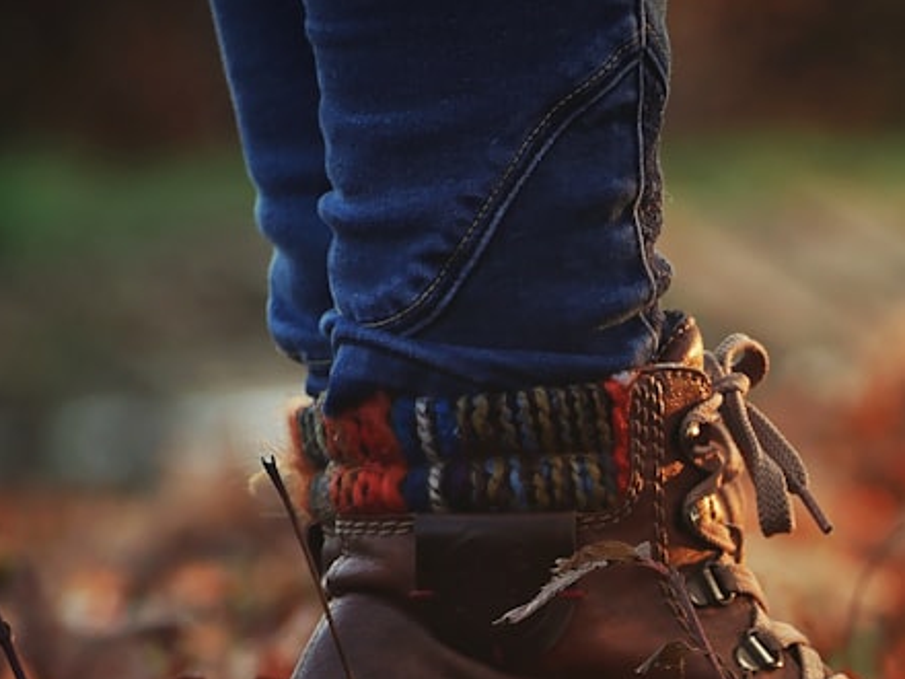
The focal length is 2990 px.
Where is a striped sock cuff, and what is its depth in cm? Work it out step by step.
Pixel: (469, 453)
Endpoints: (301, 461), (626, 445)
Span in pixels = sqrt((626 - 301)^2 + (461 - 445)^2) = 325 px
Actual span ≈ 9.9 cm
Depth = focal length * actual span / span in pixels = 2990 * 9.9 / 325 = 91.1 cm
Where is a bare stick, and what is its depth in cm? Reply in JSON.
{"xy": [13, 659], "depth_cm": 86.3}
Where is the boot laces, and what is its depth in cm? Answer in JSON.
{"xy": [790, 640], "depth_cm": 93.8}
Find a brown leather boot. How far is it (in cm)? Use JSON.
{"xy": [609, 605], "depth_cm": 92.1}
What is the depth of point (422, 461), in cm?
91.8
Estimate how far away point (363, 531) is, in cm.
93.1
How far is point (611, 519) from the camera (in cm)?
91.7
